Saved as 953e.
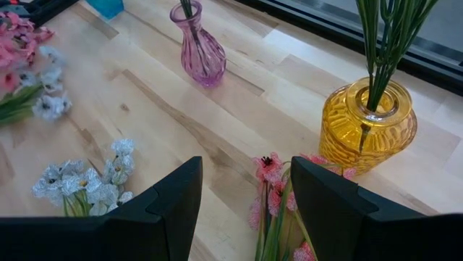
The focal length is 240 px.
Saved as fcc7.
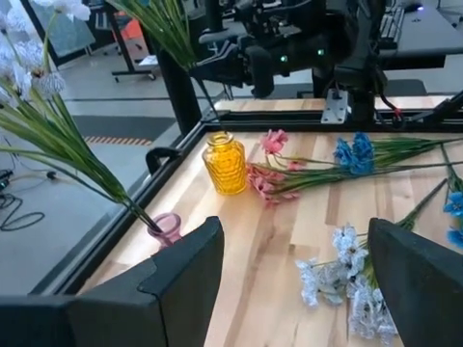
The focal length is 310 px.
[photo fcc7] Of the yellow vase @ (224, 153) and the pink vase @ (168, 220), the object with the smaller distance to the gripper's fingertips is the pink vase.
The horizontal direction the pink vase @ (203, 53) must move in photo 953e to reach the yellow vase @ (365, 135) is right.
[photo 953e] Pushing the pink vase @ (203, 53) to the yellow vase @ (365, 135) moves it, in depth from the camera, closer
